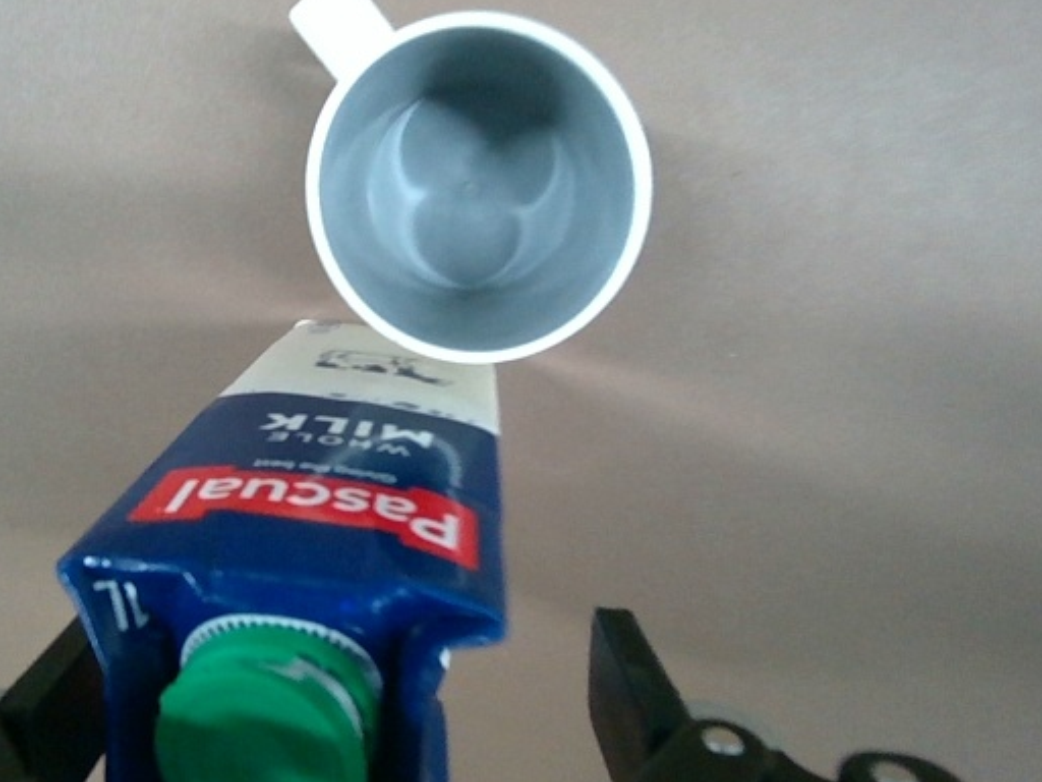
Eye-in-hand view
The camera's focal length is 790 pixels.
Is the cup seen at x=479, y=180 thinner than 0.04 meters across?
No.
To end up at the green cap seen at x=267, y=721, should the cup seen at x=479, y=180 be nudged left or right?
left
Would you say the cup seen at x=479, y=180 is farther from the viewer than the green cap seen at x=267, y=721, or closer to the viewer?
farther
